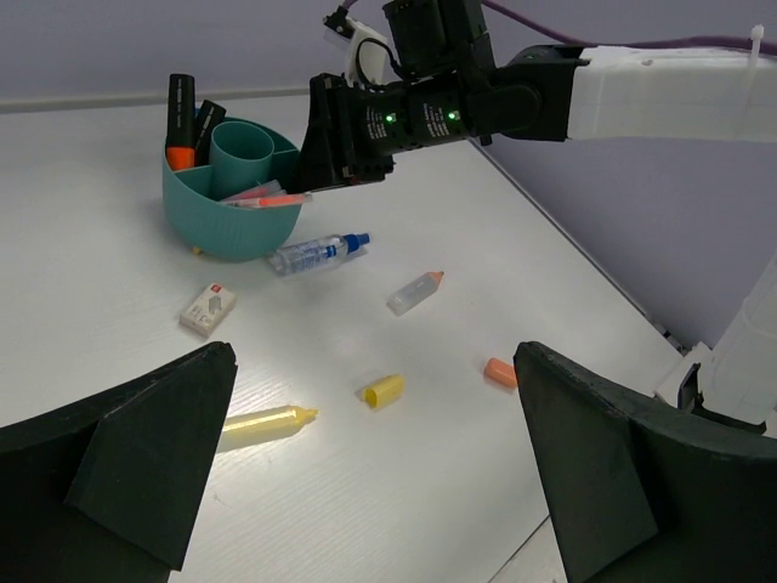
end effector lateral offset to the yellow marker at column 273, row 424 ... 100 millimetres left.
the blue cap L-R distance from jaws ... 38 millimetres left.
the blue cap axial distance ahead of gripper ... 341 millimetres.
side offset from the gripper to the white eraser at column 216, row 300 ... 168 millimetres left.
